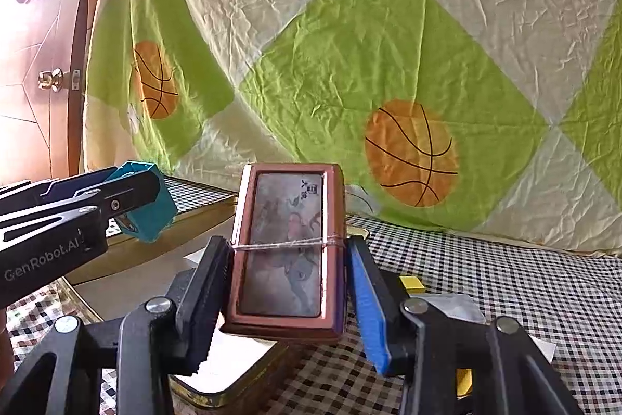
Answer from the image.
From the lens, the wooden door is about 73.5 centimetres away.
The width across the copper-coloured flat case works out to 4.1 centimetres.
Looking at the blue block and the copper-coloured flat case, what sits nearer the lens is the copper-coloured flat case.
